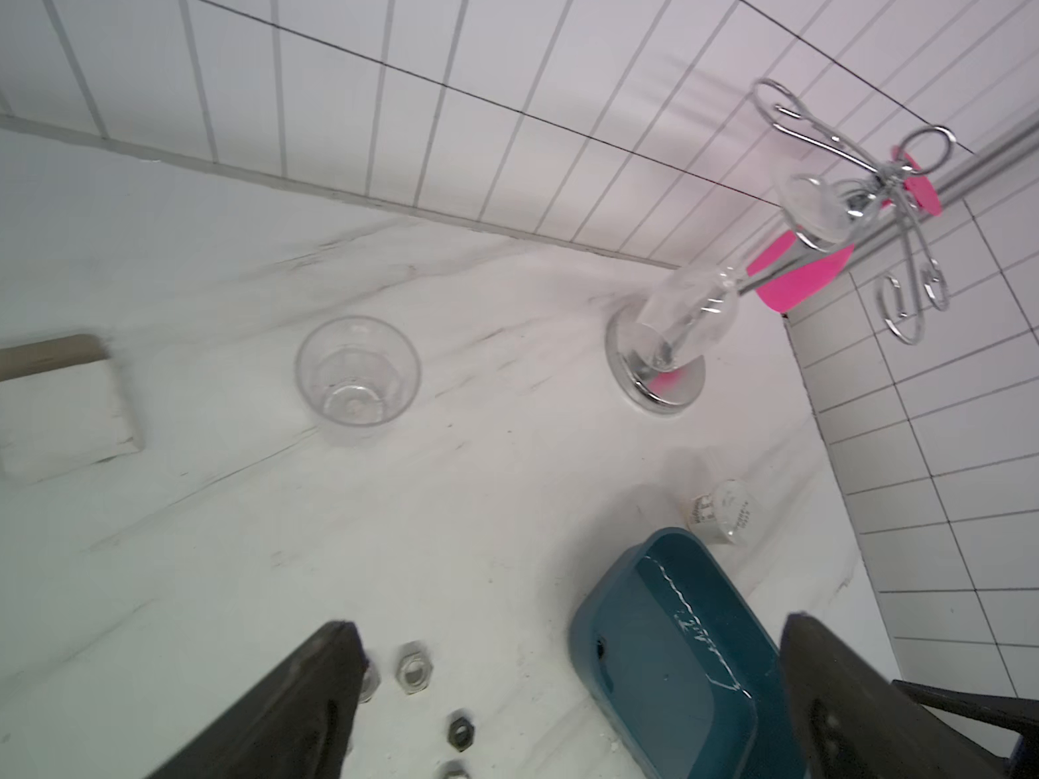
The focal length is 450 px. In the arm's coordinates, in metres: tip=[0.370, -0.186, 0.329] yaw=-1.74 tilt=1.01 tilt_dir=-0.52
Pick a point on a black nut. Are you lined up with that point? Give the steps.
Black nut: at (458, 730)
Spot straight below the gripper: (358, 621)
Gap right in the image ~ 0.084 m
Gap up in the image ~ -0.072 m
Image right, in the arm's axes = (cos(yaw), sin(yaw)) = (cos(-1.74), sin(-1.74)) = (-0.168, -0.986)
Image up, in the arm's axes = (-sin(yaw), cos(yaw)) = (0.986, -0.168)
Move = gap right * image right + gap up * image up = 0.084 * (-0.168, -0.986) + (-0.072) * (0.986, -0.168) = (-0.085, -0.071) m
New position = tip + move = (0.370, -0.186) + (-0.085, -0.071) = (0.285, -0.257) m
Distance to move = sqrt((-0.085)**2 + (-0.071)**2) = 0.111 m
Lined up (within 0.02 m)? 0.111 >= 0.02, so no
